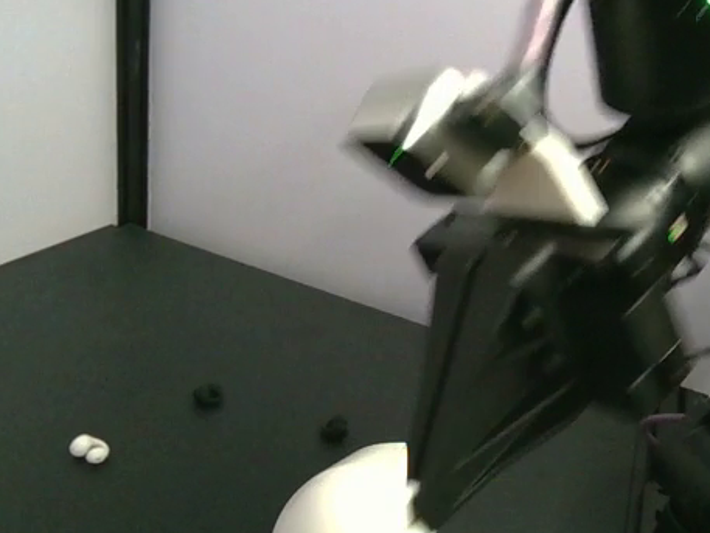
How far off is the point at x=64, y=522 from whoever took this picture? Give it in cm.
That's 49.3 centimetres.
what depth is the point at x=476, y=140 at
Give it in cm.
I'd estimate 19.8 centimetres.
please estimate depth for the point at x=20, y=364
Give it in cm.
The camera is 65.5 centimetres from the point at x=20, y=364.
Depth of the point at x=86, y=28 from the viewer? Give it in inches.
It's about 33.4 inches away.
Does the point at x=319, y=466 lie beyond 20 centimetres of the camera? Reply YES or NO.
YES
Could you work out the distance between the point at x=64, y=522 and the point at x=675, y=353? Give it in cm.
Around 44.2 centimetres, point to point.
